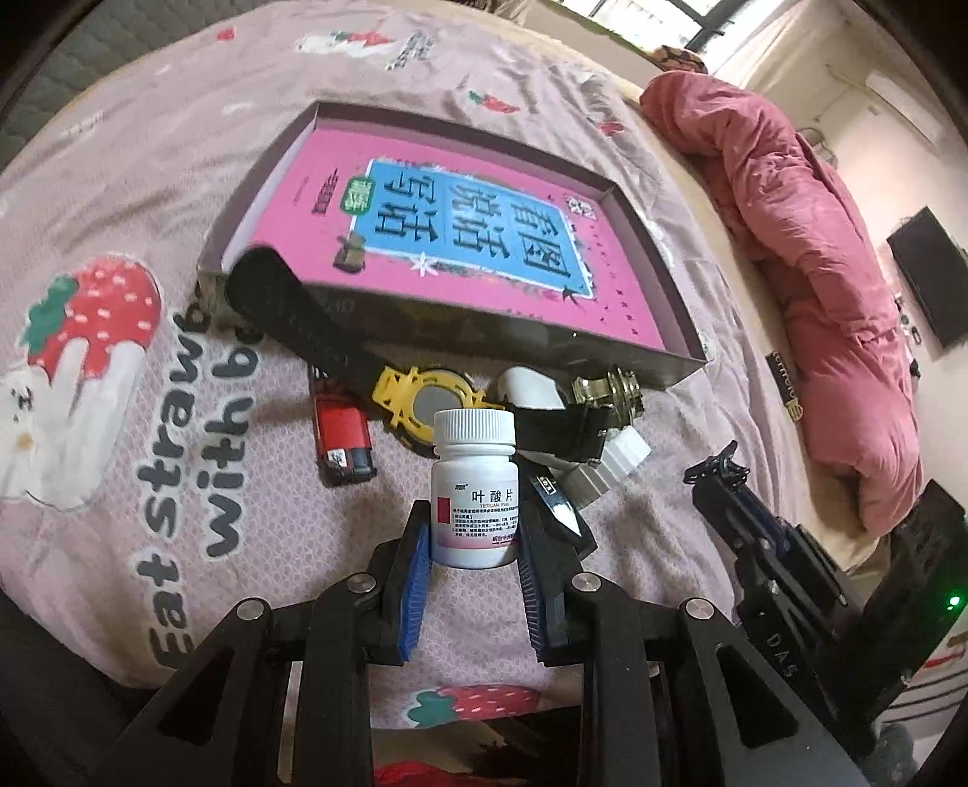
<question>In the picture, would the cardboard box near (677, 338) be moved right or left to get to the pill bottle? Return JSON.</question>
<answer>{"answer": "left"}</answer>
<question>Toward the pill bottle in the image: is the cardboard box near (677, 338) moved up or down? Return JSON.</question>
<answer>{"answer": "down"}</answer>
<question>Does the pill bottle span less than 0.012 m in width? Return JSON.</question>
<answer>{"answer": false}</answer>
<question>Is the cardboard box near (677, 338) supposed to come closer to the camera or go farther from the camera to get to the pill bottle? Return JSON.</question>
<answer>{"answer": "closer"}</answer>
